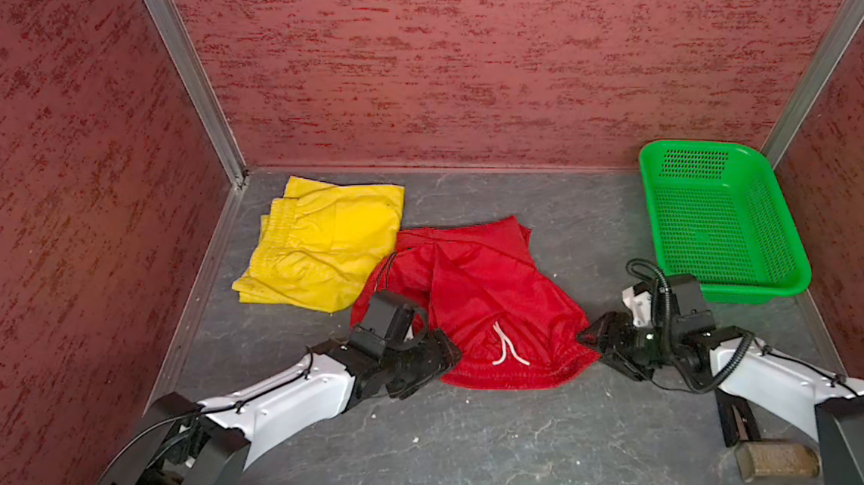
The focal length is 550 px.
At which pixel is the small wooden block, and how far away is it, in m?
(755, 459), 0.800 m
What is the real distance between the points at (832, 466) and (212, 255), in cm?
110.2
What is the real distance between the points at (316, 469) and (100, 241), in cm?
47.4
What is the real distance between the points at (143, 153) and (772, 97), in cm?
120.3
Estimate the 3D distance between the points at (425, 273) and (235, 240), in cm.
46.1
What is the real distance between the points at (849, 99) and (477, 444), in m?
0.901
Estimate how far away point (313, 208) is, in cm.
110.4
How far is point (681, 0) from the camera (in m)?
0.956
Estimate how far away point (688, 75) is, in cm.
107.7
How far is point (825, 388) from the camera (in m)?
0.503
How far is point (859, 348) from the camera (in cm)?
96.1
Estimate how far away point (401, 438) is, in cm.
86.0
